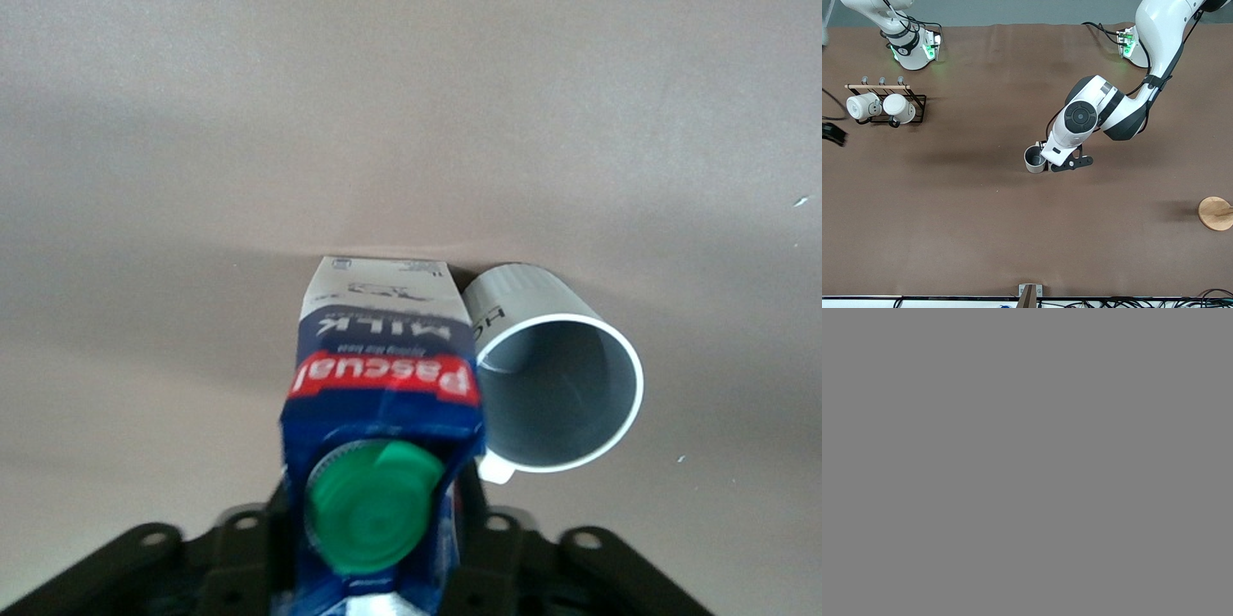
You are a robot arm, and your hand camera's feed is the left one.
How far off is the milk seen at (x=380, y=386) from whoever took this picture? A rough figure will do. -> 14 cm.
